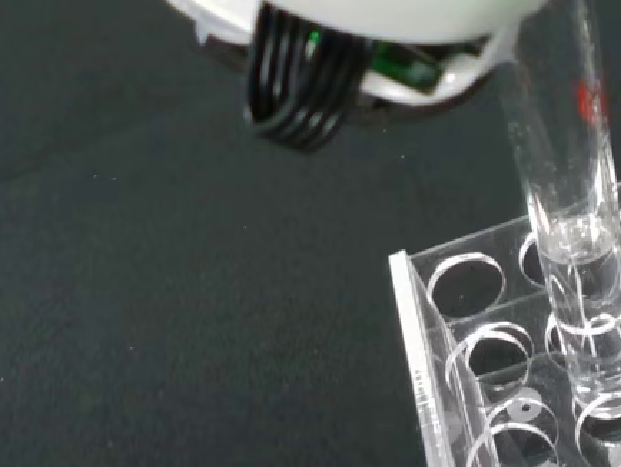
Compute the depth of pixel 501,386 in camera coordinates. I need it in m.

0.268

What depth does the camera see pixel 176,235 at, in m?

0.377

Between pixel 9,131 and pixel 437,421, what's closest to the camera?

pixel 437,421

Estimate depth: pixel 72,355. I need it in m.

0.359

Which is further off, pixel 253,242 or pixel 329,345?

pixel 253,242

